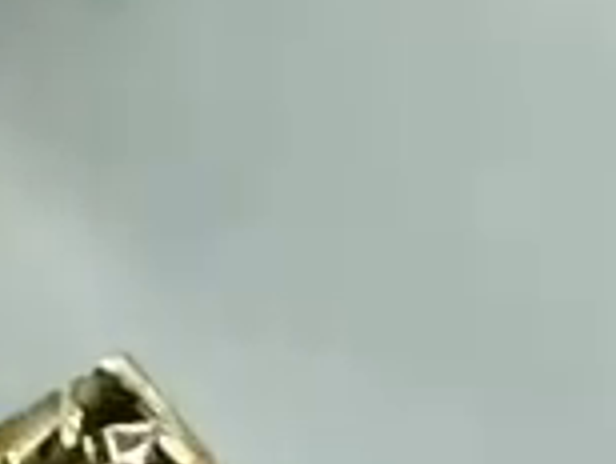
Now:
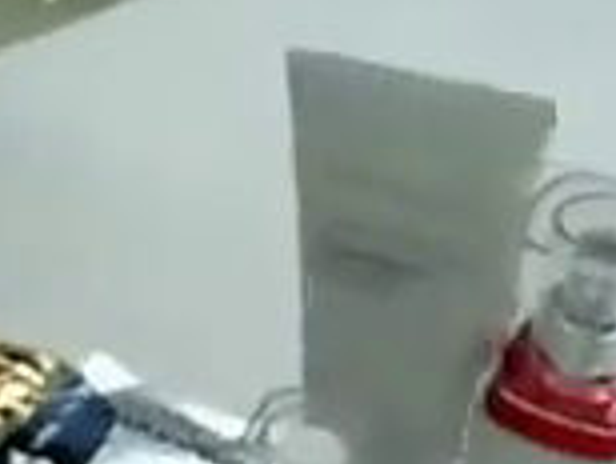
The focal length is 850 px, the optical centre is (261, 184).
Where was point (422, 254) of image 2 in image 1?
out of view
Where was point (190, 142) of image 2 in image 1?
out of view
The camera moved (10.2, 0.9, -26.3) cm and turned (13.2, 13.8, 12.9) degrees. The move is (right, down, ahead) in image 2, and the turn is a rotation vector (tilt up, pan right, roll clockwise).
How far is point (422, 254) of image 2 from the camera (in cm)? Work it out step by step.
In image 1: out of view, so can't triangulate
Depth by eye ≈ 18.6 cm
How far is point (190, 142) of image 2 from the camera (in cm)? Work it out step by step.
In image 1: out of view, so can't triangulate
Depth by eye ≈ 58.7 cm
